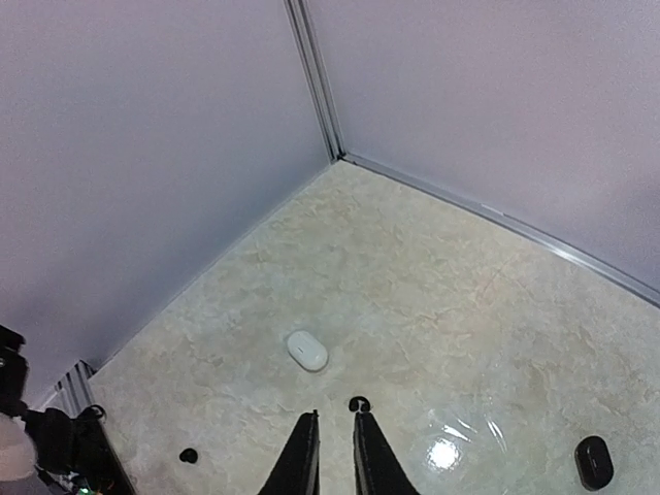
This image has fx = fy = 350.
**Question:** How far from the camera would you say point x=332, y=169 is?
A) 404 mm
B) 754 mm
**Answer:** B

**Question:** Depth reading at point x=367, y=343?
A) 471 mm
B) 321 mm
C) 691 mm
**Answer:** A

**Question:** What is the depth value of point x=418, y=282?
A) 518 mm
B) 303 mm
**Answer:** A

**Question:** How far does point x=311, y=328 lie from the point of view of this shot?
A) 509 mm
B) 241 mm
**Answer:** A

**Question:** Where along the depth axis is point x=253, y=278, counting from the camera?
A) 132 mm
B) 597 mm
C) 281 mm
D) 62 mm
**Answer:** B

**Question:** Depth-wise, which is further back, point x=93, y=321 or point x=274, y=417?
A) point x=274, y=417
B) point x=93, y=321
**Answer:** B

**Question:** Length of the straight line joining point x=367, y=343 and point x=253, y=278?
A) 135 mm
B) 237 mm
**Answer:** B

